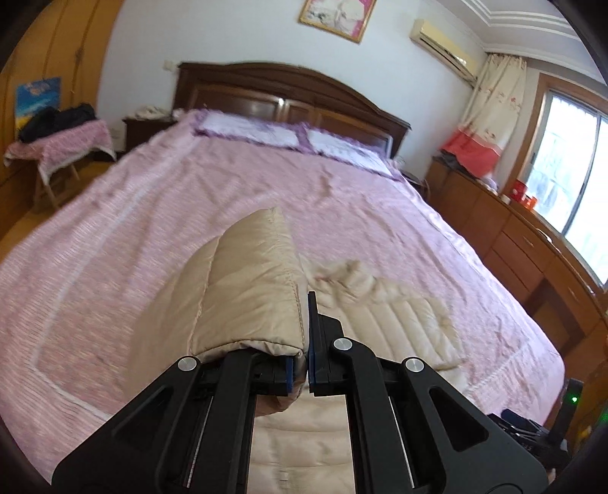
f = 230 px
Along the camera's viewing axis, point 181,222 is 46.4 centimeters out.
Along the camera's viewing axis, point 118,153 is 129.5 centimeters out.
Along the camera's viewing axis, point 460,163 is 169.0 centimeters out.
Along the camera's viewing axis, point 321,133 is 161.7 centimeters out.
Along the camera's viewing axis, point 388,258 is 58.8 centimeters out.
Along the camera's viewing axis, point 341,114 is 166.4 centimeters out.
